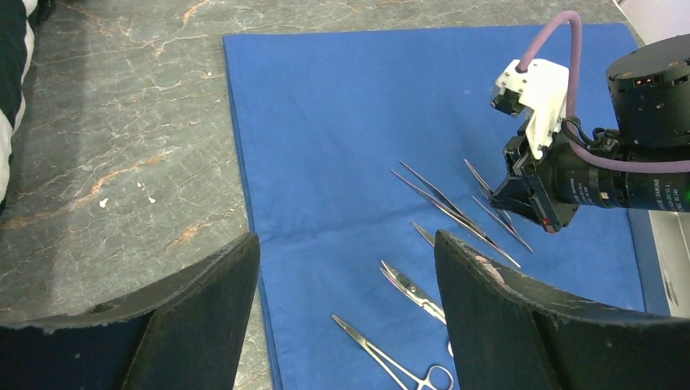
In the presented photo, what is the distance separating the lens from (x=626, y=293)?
433 mm

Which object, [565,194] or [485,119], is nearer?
[565,194]

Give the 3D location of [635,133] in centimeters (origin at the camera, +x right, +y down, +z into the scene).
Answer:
(19.7, -4.3, 24.0)

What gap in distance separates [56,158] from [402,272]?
39.8 cm

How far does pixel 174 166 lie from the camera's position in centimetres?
39.8

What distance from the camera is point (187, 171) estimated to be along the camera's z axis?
39.9cm

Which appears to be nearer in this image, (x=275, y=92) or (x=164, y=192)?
(x=164, y=192)

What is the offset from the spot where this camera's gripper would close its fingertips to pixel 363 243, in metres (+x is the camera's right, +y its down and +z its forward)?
(0.016, 0.035, 0.248)

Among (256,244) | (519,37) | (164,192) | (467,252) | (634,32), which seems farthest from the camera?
(634,32)

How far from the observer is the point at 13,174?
362mm

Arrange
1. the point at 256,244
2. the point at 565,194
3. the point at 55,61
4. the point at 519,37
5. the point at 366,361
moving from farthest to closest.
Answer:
the point at 519,37
the point at 55,61
the point at 366,361
the point at 565,194
the point at 256,244

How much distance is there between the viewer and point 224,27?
492 mm

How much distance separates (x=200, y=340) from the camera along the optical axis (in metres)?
0.089

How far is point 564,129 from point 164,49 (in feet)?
1.562

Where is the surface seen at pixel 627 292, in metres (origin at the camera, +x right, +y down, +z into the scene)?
(0.346, 0.121, 0.434)

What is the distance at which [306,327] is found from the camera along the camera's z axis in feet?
1.150

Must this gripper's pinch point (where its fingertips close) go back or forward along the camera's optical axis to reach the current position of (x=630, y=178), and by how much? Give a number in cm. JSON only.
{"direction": "forward", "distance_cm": 11.1}

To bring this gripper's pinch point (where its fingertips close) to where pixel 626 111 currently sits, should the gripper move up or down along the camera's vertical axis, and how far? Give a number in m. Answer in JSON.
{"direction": "up", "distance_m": 0.076}

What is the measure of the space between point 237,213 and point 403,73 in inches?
12.15

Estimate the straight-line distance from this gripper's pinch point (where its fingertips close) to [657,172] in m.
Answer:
0.238

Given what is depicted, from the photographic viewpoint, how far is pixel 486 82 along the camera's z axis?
53.6 cm

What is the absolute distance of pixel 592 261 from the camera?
44.2 centimetres

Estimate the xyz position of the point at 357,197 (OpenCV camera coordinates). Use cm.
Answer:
(0.8, 0.1, 41.9)

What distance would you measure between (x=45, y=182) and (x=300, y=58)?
331mm

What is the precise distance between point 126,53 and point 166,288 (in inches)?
18.88

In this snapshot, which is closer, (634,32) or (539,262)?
(539,262)

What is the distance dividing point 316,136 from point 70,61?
0.315 m
